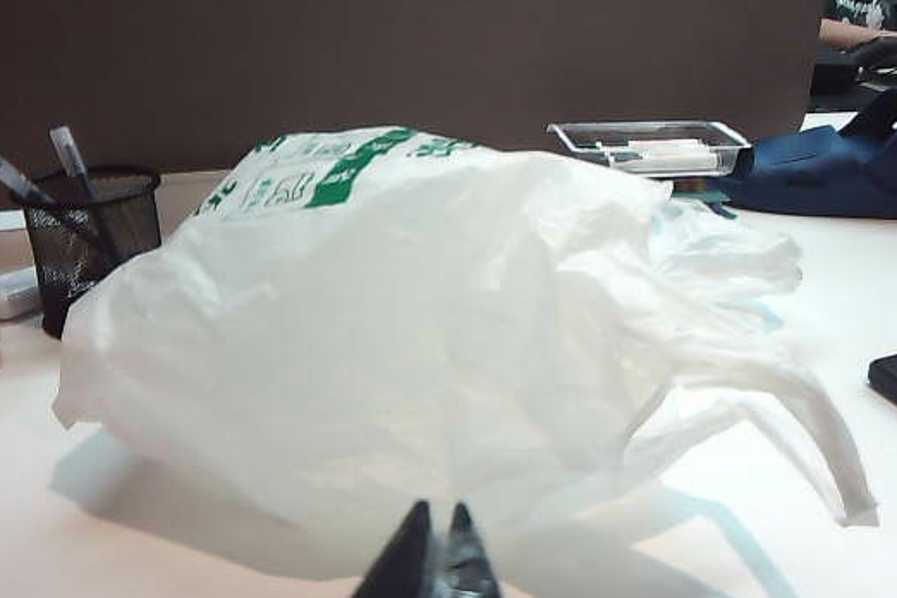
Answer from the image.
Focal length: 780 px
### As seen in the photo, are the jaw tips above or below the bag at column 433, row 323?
Below.

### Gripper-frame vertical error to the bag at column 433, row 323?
0.119 m down.

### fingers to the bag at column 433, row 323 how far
0.237 m.

